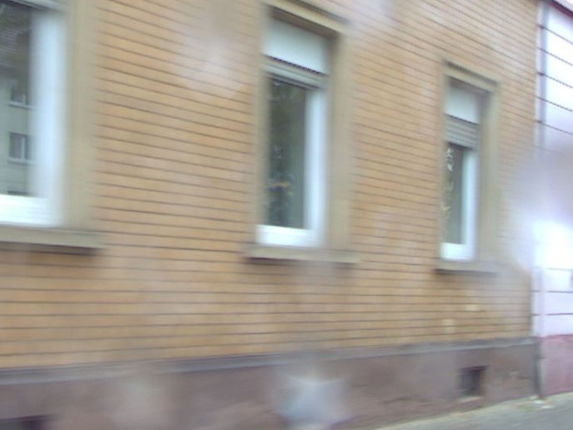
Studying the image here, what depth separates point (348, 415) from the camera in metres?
7.20

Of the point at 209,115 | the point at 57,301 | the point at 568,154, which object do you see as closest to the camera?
the point at 57,301

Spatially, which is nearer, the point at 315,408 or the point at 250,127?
the point at 250,127

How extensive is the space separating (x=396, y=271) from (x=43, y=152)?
397cm

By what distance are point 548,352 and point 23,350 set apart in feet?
24.2

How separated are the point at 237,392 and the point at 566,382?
20.6ft

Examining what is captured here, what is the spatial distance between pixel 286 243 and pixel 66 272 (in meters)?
2.47

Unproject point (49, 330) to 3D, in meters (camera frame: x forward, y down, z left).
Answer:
(4.85, 0.68, 1.44)

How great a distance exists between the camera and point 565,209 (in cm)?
1123

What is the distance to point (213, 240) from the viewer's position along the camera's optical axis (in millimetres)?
6030

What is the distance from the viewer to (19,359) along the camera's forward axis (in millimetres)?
4671

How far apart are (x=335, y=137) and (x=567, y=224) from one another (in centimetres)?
503

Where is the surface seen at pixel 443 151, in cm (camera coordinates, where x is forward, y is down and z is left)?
(882, -60, -153)

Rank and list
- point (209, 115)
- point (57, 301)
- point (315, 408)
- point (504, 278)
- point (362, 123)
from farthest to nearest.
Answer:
point (504, 278), point (362, 123), point (315, 408), point (209, 115), point (57, 301)

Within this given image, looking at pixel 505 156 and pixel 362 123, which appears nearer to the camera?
pixel 362 123

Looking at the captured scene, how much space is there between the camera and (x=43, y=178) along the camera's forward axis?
16.9 feet

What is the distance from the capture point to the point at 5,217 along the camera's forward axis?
488 cm

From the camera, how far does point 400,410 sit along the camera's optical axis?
26.0ft

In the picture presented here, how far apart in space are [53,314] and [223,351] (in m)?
1.58

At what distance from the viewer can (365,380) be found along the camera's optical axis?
7.43 m

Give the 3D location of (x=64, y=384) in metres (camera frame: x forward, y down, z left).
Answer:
(4.82, 0.99, 1.34)

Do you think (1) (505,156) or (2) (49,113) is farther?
(1) (505,156)

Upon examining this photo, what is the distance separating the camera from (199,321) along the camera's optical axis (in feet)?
19.4
